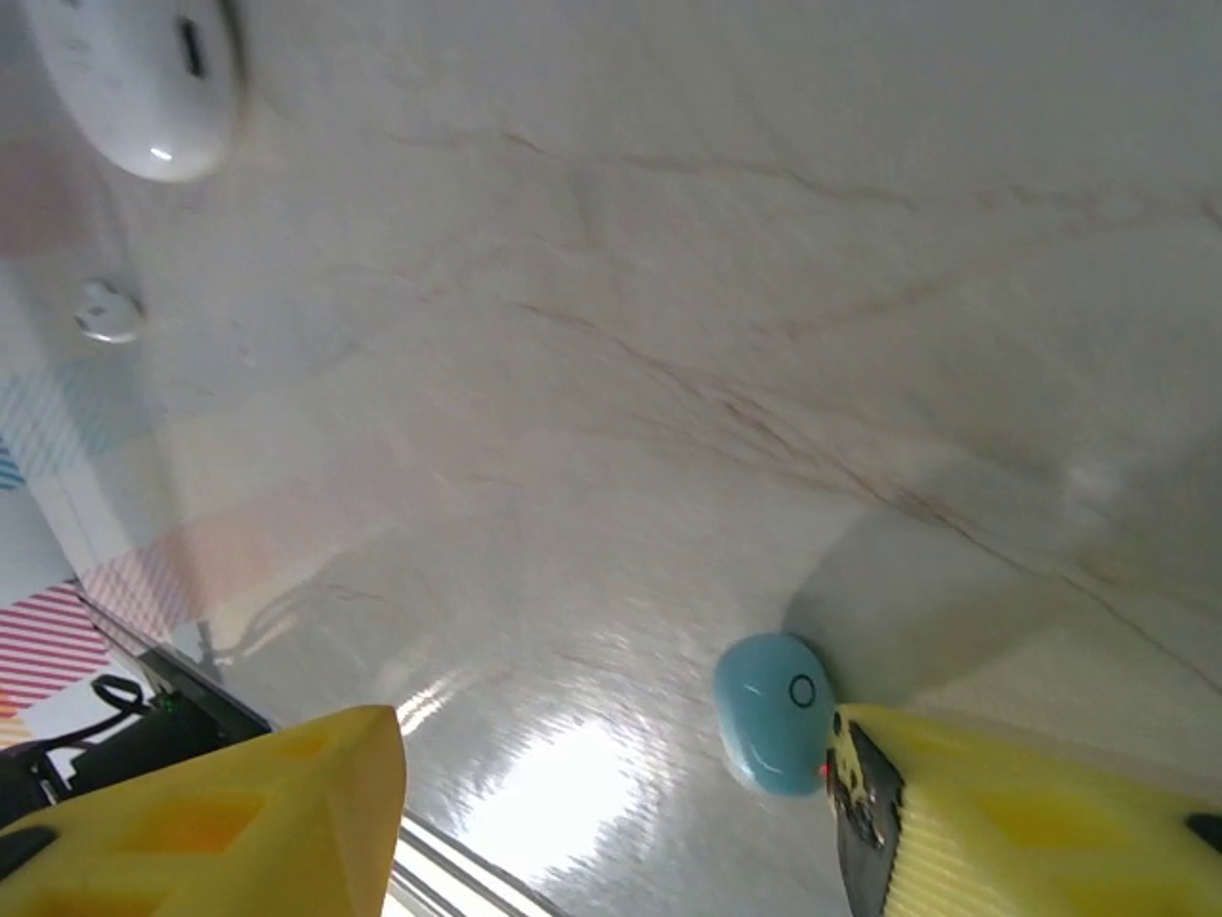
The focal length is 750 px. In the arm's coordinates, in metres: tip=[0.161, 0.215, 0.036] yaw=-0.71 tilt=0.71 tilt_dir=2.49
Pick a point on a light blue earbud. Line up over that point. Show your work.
Light blue earbud: at (770, 682)
Going straight down, the gripper lands at: (721, 642)
Offset right in the picture ≈ 0.010 m
Offset up in the picture ≈ 0.001 m
Picture right, in the arm's axes = (cos(yaw), sin(yaw)) = (cos(-0.71), sin(-0.71)) = (0.758, -0.652)
Picture up, in the arm's axes = (-sin(yaw), cos(yaw)) = (0.652, 0.758)
Move = offset right × picture right + offset up × picture up = 0.010 × (0.758, -0.652) + 0.001 × (0.652, 0.758) = (0.008, -0.006) m
New position = tip + move = (0.161, 0.215) + (0.008, -0.006) = (0.169, 0.209) m
Distance to move = √(0.008² + (-0.006)²) = 0.010 m
Lined up to begin with (within 0.02 m)? 0.010 < 0.02, so yes
